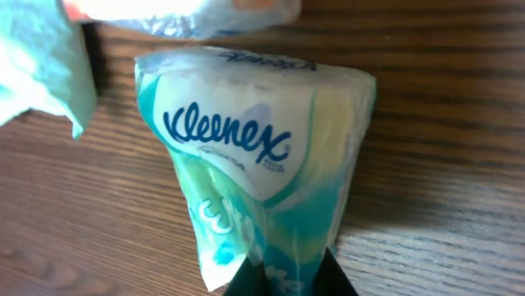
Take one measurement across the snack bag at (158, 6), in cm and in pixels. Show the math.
Real size ≈ 5.0 cm
Endpoints: (65, 6), (300, 6)
Size in the image = 300 - 65 = 235 px
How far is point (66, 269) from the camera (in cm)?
20.0
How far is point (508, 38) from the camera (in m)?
0.068
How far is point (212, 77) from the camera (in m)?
0.066
